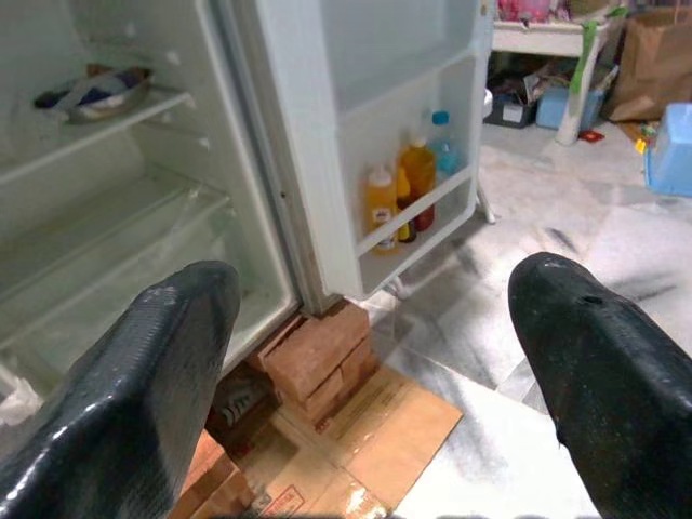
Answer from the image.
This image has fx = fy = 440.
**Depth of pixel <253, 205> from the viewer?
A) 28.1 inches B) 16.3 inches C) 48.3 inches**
A)

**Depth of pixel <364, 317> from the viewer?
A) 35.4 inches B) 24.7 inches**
A)

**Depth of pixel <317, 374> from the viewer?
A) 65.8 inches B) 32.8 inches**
B)

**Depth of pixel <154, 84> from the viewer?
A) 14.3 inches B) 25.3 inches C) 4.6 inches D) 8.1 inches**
B)

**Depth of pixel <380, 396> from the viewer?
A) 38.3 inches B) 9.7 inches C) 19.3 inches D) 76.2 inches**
A)

